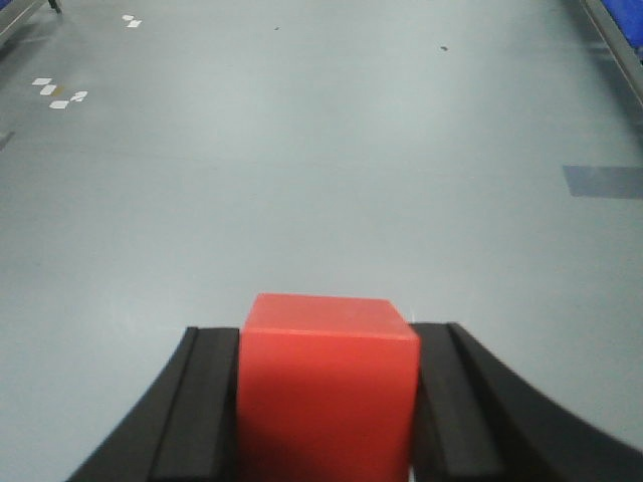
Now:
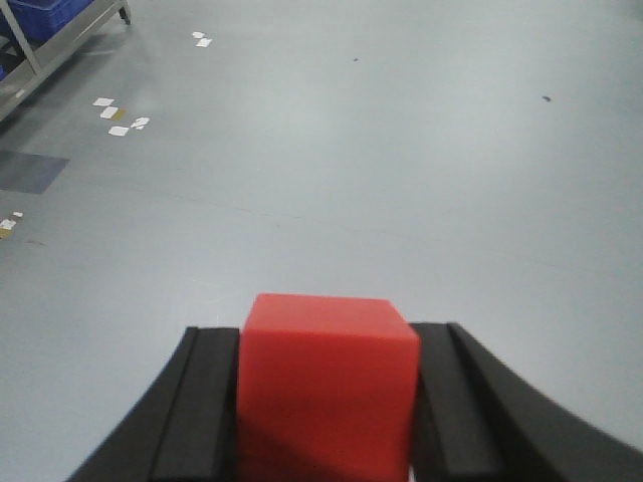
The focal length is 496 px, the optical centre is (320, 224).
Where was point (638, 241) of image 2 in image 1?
[570, 221]
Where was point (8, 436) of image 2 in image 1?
out of view
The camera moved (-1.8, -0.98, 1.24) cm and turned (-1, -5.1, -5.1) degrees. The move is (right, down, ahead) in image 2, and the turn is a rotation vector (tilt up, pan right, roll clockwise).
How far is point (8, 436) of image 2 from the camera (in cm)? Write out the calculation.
Same point in image 1: out of view, so can't triangulate
Estimated depth ~ 105.8 cm
